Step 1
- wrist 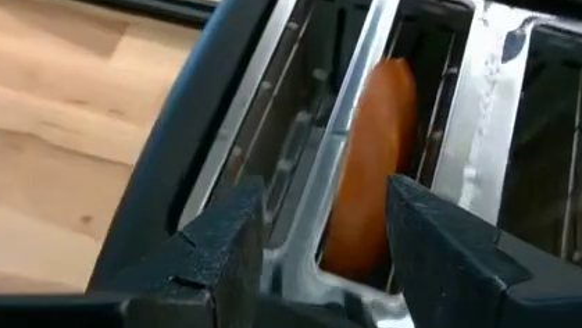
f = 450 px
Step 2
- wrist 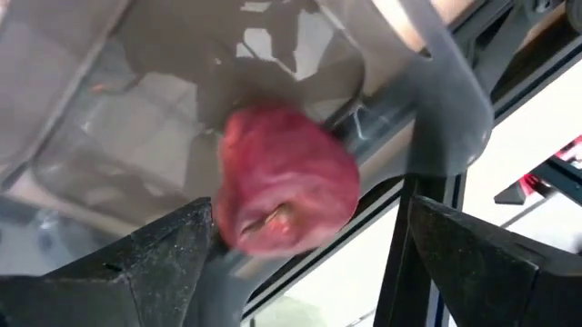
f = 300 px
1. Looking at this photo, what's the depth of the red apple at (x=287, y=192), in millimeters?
110mm.
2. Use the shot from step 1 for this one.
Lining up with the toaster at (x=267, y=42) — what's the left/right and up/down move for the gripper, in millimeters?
21mm left and 20mm up in the end effector's frame.
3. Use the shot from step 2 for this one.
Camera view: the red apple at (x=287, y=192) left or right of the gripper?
Going by the photo, left.
